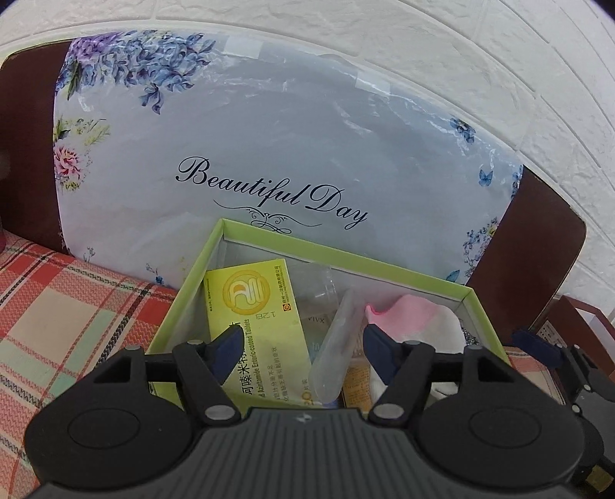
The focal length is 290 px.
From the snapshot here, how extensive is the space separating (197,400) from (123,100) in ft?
0.810

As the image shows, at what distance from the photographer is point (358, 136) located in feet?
0.700

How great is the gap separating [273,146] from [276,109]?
3.0 centimetres

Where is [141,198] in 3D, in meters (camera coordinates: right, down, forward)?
(-0.154, -0.058, 0.235)

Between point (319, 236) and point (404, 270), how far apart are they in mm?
91

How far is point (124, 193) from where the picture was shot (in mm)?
230

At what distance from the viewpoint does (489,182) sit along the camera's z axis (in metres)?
0.232

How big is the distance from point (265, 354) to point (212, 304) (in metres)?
0.053

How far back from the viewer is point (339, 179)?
0.233 metres

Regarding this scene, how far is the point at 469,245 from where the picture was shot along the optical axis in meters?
0.270

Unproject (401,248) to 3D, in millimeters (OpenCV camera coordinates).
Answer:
(97, -11, 270)

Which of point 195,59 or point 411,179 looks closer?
point 195,59

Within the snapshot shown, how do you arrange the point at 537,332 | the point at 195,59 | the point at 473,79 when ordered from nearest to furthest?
1. the point at 195,59
2. the point at 473,79
3. the point at 537,332

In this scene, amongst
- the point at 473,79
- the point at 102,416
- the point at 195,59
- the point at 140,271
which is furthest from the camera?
the point at 140,271

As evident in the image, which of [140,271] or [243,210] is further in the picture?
[140,271]

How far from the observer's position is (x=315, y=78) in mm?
188

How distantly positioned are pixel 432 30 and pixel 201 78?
0.681 ft

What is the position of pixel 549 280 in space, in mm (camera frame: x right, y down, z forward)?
(363, 30, 304)

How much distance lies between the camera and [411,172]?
229 mm

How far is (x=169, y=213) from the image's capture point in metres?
0.246

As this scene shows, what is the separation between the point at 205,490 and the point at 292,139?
225mm

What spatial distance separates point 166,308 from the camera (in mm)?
258

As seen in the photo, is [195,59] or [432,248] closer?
[195,59]
